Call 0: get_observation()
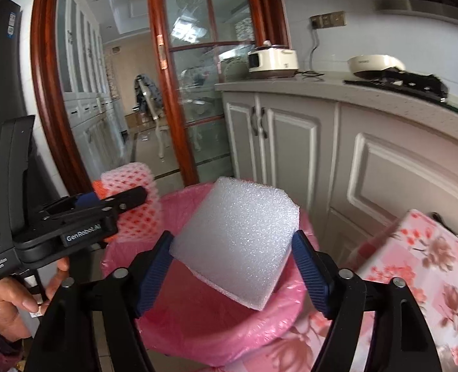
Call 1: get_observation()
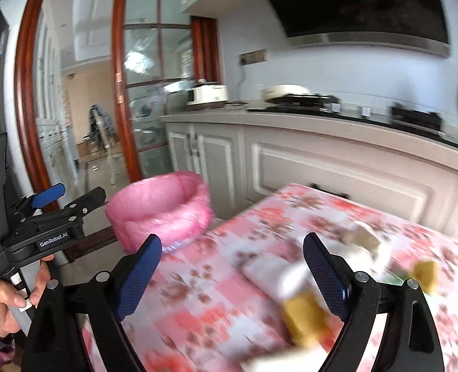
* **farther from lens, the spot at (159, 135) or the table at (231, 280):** The spot at (159, 135).
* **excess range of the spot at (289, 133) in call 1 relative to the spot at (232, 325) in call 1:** 35.1 centimetres.
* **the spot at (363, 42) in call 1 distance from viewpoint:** 56.7 centimetres.
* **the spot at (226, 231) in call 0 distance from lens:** 11.5 centimetres.
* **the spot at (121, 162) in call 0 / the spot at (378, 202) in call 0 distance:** 294.0 centimetres.
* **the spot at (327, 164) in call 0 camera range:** 51.6 centimetres.
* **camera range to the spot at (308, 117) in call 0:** 51.8 centimetres.
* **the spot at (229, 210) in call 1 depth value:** 101.1 centimetres.
